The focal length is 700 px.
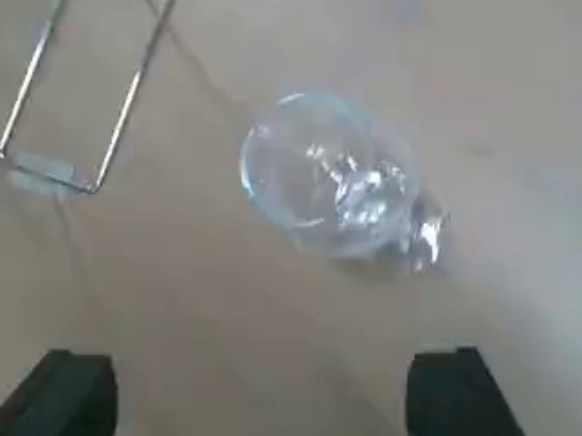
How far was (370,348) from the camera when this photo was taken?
49.1cm

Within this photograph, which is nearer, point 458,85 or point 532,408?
point 532,408

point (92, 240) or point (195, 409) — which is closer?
point (195, 409)

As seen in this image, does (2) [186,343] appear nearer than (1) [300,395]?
No

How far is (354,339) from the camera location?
49.5 centimetres

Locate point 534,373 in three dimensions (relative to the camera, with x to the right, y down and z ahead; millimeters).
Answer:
(155, 98, 450)

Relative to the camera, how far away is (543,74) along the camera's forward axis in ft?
1.552

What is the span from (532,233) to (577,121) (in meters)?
0.082

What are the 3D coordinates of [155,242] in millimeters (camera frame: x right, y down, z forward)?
(-107, 18, 563)

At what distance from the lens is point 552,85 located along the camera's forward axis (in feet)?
1.542

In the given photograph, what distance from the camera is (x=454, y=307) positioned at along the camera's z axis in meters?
0.474

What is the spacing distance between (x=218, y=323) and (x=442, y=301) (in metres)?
0.168

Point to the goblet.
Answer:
(339, 184)

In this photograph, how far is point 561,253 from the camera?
17.84 inches

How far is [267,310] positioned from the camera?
0.522 m

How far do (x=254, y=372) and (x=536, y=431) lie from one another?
0.639ft

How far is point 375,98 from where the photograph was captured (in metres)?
0.515

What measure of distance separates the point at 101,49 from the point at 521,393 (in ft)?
1.438
